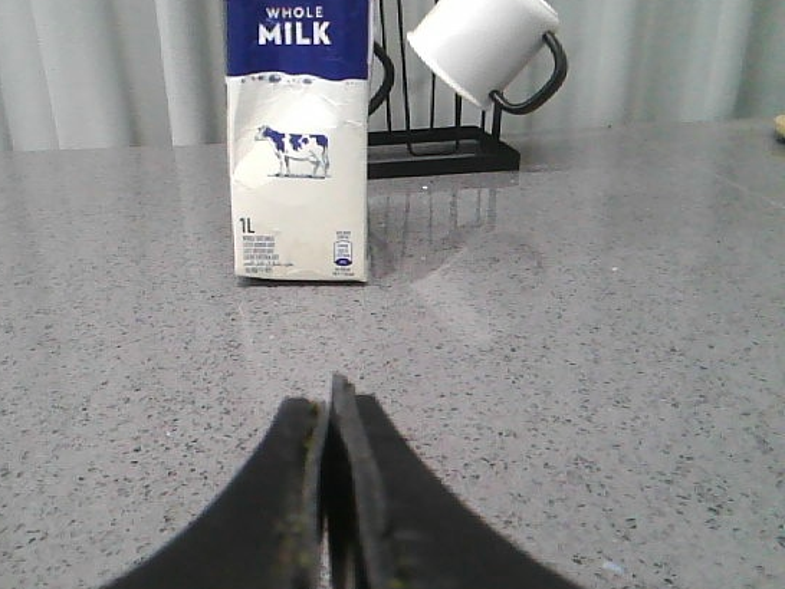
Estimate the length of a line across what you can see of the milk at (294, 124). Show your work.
Actual size ≈ 7.0 cm
Edges: (227, 124), (365, 124)
Size in the image = 365 - 227 = 138 px
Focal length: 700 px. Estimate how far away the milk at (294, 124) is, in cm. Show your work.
Depth = focal length * actual size / size in the image = 700 * 7.0 / 138 = 35.5 cm
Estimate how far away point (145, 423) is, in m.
0.277
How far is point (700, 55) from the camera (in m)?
0.764
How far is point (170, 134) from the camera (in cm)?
76.9
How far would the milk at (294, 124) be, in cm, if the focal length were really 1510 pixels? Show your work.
Depth = focal length * actual size / size in the image = 1510 * 7.0 / 138 = 76.6 cm
